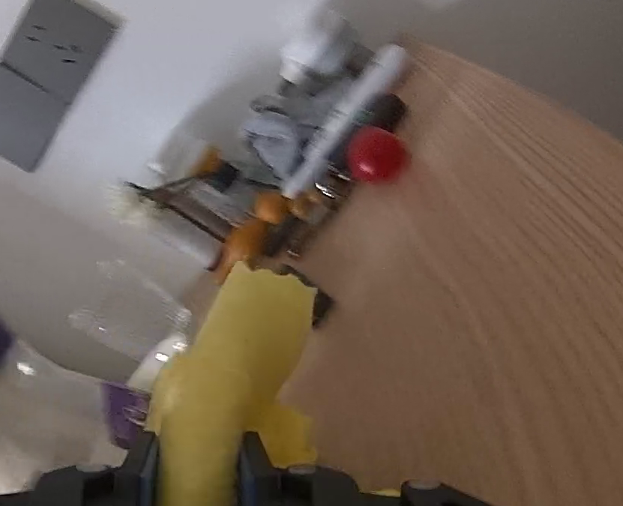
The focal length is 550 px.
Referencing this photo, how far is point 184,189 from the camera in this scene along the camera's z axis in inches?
18.74

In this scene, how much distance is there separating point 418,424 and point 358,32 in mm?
386

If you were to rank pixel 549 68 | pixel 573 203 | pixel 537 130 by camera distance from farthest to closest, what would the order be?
pixel 549 68 → pixel 537 130 → pixel 573 203

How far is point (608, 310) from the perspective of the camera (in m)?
0.152

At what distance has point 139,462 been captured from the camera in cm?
9.9

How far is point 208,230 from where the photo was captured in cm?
51.8

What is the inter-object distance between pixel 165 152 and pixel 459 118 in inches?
10.83

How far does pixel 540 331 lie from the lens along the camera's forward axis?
17.1 centimetres

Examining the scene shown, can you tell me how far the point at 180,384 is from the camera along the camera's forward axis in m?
0.130

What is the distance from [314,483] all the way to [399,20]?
46.7cm

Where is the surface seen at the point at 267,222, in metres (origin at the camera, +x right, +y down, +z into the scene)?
(-0.034, -0.024, 0.432)

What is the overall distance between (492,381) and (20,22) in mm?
484

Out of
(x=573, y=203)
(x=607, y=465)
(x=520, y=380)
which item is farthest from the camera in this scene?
(x=573, y=203)

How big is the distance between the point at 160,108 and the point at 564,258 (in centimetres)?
41.0

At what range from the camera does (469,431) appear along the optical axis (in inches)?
6.71

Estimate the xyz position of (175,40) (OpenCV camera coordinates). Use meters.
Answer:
(-0.114, -0.192, 0.468)

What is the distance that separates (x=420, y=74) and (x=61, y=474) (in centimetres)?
36.1

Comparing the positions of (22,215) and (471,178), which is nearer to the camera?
(471,178)

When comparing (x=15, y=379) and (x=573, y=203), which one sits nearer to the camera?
(x=15, y=379)

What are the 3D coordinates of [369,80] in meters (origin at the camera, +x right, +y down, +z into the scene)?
(0.047, -0.129, 0.411)

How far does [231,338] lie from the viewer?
149 mm

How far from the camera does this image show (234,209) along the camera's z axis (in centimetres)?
47.1

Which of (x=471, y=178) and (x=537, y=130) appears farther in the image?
(x=471, y=178)
